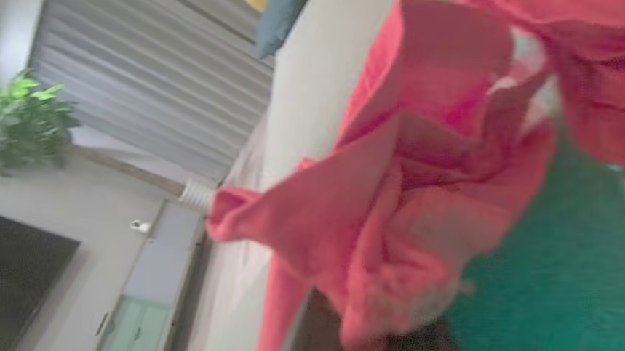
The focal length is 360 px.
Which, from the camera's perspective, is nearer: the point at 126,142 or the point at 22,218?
the point at 22,218

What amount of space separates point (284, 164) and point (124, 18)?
361.7cm

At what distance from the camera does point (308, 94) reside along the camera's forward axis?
686 mm

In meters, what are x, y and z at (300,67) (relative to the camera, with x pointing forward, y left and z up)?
(0.889, 0.026, 0.261)

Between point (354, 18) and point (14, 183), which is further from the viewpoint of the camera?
point (14, 183)

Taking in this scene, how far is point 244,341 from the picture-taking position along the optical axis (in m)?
0.382

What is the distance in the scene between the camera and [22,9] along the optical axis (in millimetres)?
3445

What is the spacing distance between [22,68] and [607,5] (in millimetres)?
4667

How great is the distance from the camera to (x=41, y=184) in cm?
315.0

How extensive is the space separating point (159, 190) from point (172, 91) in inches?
40.61

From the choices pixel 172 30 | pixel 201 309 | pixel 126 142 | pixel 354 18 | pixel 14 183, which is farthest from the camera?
pixel 126 142

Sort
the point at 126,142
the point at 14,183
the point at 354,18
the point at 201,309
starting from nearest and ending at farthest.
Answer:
the point at 354,18
the point at 201,309
the point at 14,183
the point at 126,142

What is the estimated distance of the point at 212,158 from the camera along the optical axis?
4345mm

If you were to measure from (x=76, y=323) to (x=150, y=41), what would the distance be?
2525mm

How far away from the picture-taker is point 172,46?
3689 millimetres

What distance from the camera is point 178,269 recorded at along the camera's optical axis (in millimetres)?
2791

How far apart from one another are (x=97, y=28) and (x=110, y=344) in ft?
9.311

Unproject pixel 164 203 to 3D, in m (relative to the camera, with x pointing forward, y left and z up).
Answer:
(3.259, 1.244, -0.244)

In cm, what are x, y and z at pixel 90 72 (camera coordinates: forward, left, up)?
(380.4, 213.0, 100.0)

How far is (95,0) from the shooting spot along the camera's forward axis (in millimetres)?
3470

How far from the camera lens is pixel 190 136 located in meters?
4.199

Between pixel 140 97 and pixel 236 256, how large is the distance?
2.468 m

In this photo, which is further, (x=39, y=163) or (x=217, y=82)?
(x=217, y=82)
